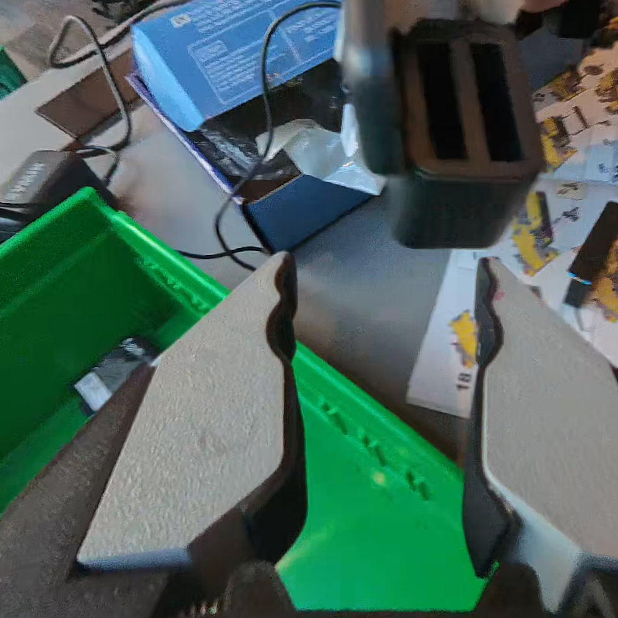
lens-to-spot at pixel x=174, y=546 distance (inches): 2.6
front-most of the spot at pixel x=497, y=211, the spot at pixel x=511, y=434: spot at pixel x=511, y=434
further back: the spot at pixel x=594, y=399 or the spot at pixel x=356, y=412: spot at pixel x=356, y=412
the spot at pixel x=564, y=424 range from camera (inches): 2.9
sensor-to-spot at pixel x=594, y=545 distance (inches): 2.3
